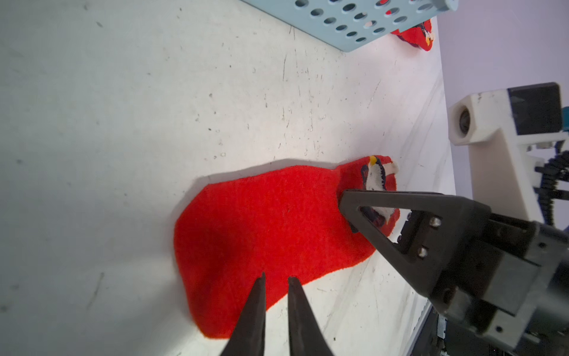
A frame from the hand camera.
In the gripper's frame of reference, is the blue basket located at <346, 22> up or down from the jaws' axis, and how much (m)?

up: 0.116 m

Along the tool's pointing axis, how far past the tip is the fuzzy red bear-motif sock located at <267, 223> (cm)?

about 4.0 cm

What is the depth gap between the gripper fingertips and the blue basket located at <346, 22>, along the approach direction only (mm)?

about 117 mm

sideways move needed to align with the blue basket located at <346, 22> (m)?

right: 0.049 m

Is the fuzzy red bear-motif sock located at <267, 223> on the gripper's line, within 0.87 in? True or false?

true

